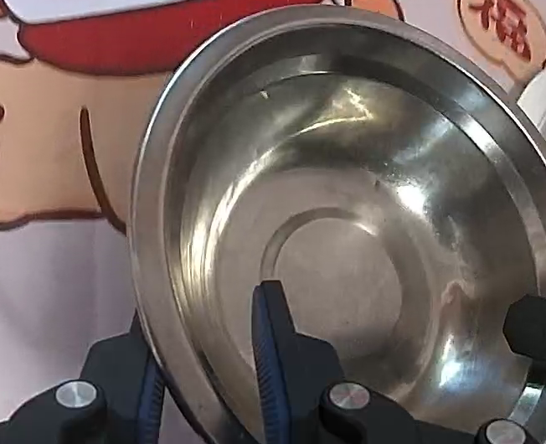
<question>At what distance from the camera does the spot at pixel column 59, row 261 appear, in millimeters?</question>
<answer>roughly 169mm</answer>
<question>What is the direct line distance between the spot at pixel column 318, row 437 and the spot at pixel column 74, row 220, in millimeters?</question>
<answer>roughly 128mm</answer>
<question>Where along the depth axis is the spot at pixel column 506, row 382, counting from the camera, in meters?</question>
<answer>roughly 0.153m</answer>
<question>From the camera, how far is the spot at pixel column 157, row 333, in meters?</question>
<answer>roughly 0.093m</answer>
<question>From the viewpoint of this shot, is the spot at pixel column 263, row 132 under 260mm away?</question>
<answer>yes</answer>
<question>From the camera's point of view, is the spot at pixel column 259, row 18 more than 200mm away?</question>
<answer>no</answer>
